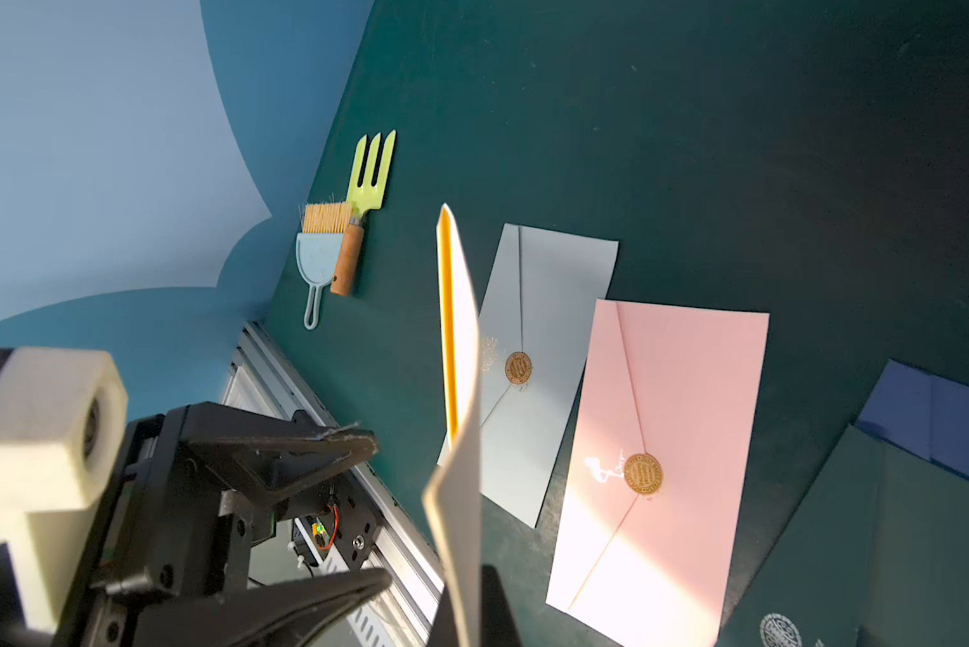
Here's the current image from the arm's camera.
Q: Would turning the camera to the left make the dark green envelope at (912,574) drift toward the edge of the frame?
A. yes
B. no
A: A
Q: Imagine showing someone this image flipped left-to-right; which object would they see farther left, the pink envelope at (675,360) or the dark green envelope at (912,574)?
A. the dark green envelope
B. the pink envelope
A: A
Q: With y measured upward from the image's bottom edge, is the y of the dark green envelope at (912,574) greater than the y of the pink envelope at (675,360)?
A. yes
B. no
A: B
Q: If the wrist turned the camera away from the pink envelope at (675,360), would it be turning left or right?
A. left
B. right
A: A
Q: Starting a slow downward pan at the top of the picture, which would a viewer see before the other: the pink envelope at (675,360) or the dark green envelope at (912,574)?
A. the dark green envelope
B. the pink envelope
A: B
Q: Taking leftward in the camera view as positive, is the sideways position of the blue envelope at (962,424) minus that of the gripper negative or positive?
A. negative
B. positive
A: A
